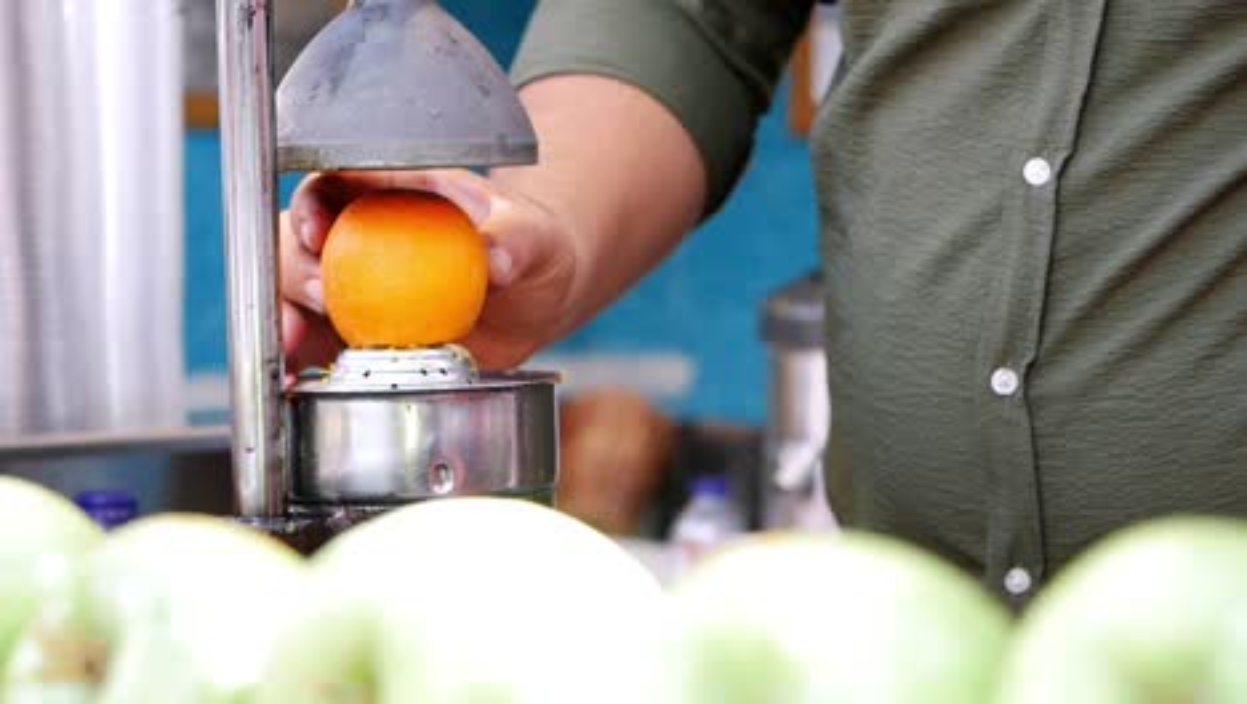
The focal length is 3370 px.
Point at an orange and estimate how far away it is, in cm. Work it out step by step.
Location: (403, 270)
Opposite edges: (321, 273), (486, 268)
Apparent span = √((486 - 321)² + (273 - 268)²) = 165 px
Real span ≈ 7.2 cm
Depth = focal length × real span / apparent span = 3370 × 7.2 / 165 = 147.1 cm
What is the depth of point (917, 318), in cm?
178.0
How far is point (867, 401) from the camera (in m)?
1.823
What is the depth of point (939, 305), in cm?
176.9
